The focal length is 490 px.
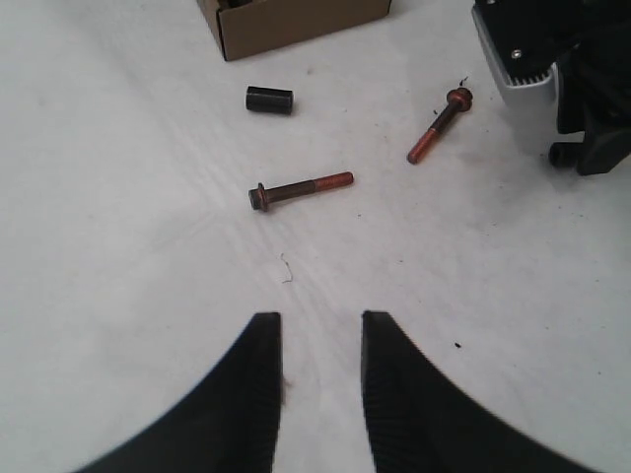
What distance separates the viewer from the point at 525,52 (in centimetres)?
21.2

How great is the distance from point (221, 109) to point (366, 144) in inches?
4.48

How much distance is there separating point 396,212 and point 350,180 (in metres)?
0.039

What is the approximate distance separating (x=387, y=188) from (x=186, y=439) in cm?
29.1

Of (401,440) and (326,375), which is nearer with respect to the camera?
(401,440)

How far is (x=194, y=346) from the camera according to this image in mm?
290

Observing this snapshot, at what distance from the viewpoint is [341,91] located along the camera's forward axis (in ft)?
1.264

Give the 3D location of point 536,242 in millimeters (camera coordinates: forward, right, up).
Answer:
(329, 148, -18)

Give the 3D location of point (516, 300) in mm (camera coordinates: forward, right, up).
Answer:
(310, 126, -54)

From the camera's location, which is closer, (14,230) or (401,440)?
(401,440)

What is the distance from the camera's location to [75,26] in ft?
1.334

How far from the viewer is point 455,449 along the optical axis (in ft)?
0.209

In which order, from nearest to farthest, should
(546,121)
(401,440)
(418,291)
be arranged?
(401,440) < (418,291) < (546,121)

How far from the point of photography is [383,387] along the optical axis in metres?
0.092

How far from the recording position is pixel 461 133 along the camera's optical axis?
0.370 m

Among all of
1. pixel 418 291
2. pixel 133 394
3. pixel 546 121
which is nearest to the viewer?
pixel 133 394

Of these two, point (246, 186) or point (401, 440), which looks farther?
point (246, 186)

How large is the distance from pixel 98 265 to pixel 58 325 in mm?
41

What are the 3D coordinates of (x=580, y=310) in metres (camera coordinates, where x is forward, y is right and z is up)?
(0.308, 0.165, -0.060)

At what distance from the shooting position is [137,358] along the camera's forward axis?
0.938ft

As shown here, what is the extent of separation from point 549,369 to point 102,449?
0.842 feet

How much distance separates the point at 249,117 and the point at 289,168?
5.4cm

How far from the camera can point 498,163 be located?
1.176ft
